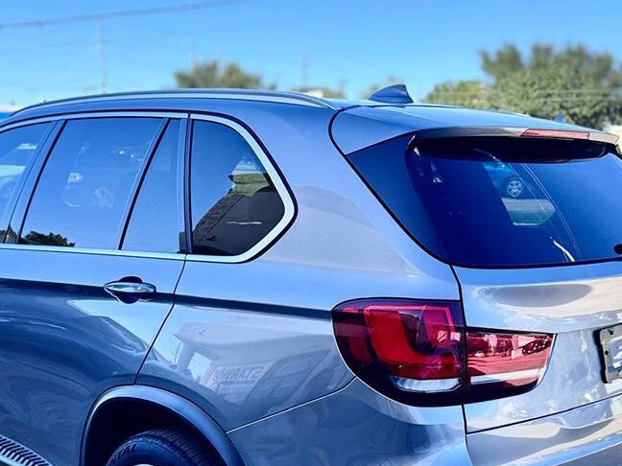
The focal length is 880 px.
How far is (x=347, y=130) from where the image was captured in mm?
2566

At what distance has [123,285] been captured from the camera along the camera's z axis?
2.84m

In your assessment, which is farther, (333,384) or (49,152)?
(49,152)

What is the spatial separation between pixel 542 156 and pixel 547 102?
223 ft

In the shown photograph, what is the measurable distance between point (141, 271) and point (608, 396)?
4.83ft

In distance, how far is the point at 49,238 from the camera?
333 cm

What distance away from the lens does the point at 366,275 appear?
7.49ft

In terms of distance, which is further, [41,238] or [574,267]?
[41,238]

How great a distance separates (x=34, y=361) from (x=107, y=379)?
1.64 feet

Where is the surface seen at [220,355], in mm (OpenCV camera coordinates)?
(-258, 349, 2496)

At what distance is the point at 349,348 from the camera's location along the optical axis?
223 cm

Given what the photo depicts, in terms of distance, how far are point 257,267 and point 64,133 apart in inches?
54.2

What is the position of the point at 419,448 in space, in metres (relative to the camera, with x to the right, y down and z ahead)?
(0.27, 0.53, 2.15)

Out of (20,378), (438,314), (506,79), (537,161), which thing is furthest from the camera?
(506,79)

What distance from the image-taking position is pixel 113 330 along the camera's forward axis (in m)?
2.85

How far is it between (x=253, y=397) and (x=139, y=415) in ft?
2.04

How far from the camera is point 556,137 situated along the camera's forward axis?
289cm

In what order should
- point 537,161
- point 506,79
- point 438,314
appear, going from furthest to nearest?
point 506,79, point 537,161, point 438,314

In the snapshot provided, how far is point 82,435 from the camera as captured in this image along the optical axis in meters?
3.02

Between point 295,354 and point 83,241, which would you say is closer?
point 295,354

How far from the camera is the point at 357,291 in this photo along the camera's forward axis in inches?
89.3

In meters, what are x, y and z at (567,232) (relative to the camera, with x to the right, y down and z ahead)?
(0.77, 0.00, 2.62)

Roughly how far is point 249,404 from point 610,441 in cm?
105
